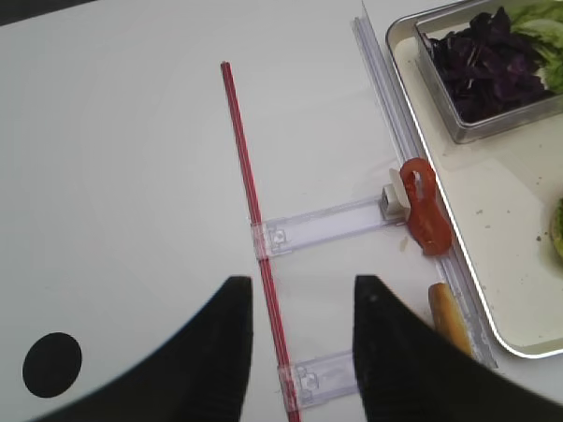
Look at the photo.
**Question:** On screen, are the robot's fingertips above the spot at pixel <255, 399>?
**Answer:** Yes

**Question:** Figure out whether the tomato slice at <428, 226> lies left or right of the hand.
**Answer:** Right

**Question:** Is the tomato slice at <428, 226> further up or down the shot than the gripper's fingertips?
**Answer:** Up

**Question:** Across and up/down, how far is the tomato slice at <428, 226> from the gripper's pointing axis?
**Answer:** Right 12.1 cm, down 10.6 cm

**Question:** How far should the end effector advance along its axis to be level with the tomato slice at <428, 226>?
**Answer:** ~28.4 cm

